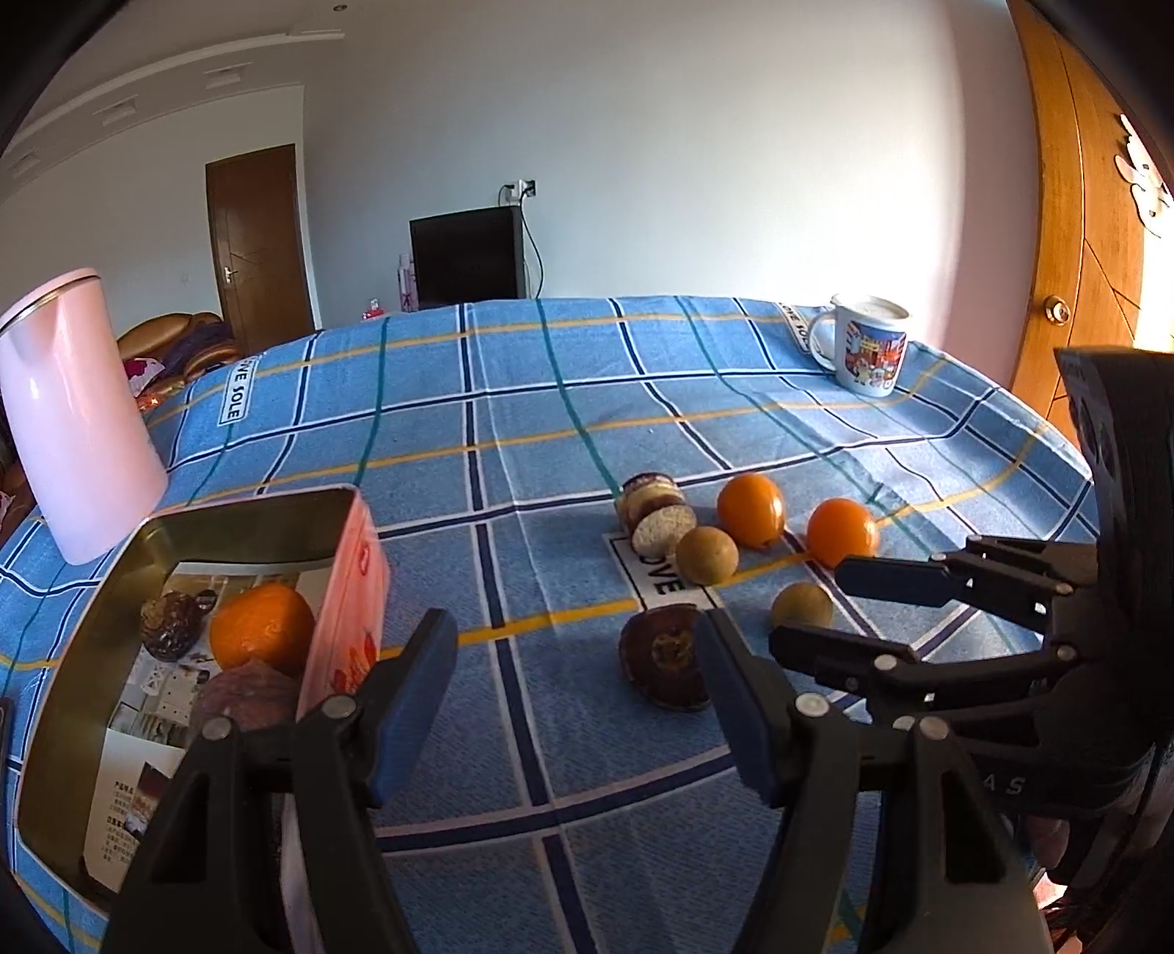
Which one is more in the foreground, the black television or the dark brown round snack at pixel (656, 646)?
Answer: The dark brown round snack
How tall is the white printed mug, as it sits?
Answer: 8.8 cm
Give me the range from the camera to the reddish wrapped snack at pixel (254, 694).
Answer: 9.6 cm
